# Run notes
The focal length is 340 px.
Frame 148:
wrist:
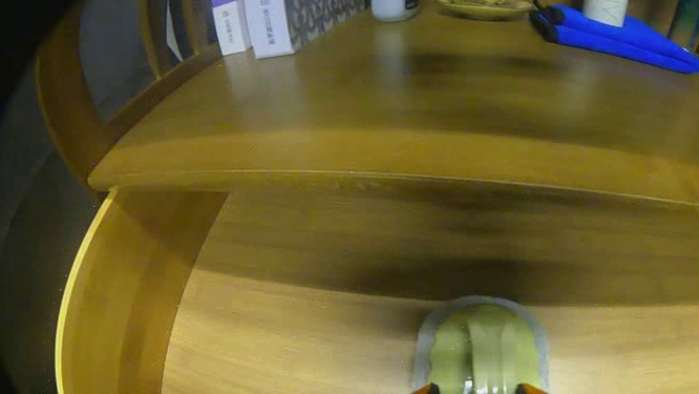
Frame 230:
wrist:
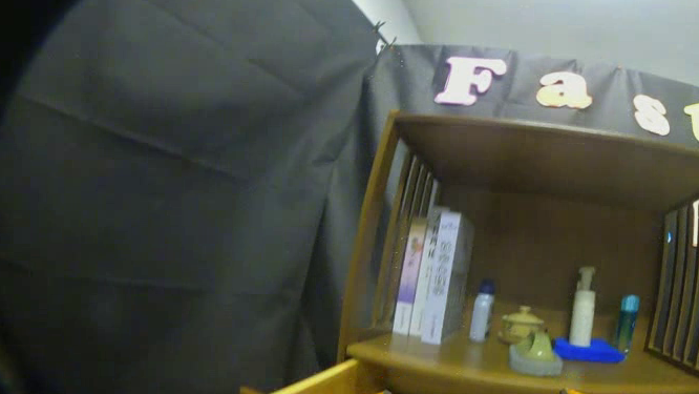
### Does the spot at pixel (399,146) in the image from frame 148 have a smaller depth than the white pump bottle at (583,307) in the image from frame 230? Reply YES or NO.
YES

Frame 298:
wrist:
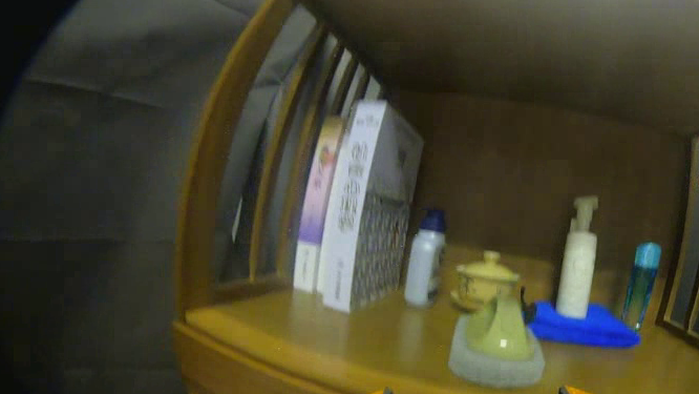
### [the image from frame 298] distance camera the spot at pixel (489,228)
49.2 cm

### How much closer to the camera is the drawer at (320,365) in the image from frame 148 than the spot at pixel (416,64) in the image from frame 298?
28.2 cm

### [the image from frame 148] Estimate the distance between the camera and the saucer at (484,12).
24.8 cm

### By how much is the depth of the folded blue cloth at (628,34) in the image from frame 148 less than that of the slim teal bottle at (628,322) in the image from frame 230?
24.1 cm

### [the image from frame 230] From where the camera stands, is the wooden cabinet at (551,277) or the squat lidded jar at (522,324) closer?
the squat lidded jar

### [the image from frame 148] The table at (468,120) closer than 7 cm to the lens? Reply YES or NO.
NO

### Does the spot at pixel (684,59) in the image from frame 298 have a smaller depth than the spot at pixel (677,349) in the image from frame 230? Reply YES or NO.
YES

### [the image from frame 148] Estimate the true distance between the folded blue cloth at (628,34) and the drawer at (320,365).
37.8 cm

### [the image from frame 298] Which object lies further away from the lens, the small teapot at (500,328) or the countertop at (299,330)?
the countertop

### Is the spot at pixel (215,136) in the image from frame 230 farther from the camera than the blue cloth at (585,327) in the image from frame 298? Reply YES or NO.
YES

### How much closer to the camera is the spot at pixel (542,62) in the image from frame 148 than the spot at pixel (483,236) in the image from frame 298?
31.2 cm

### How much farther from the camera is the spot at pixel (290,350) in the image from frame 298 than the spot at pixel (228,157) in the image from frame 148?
8.6 cm

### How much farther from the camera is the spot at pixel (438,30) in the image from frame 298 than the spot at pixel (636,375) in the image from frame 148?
23.5 cm

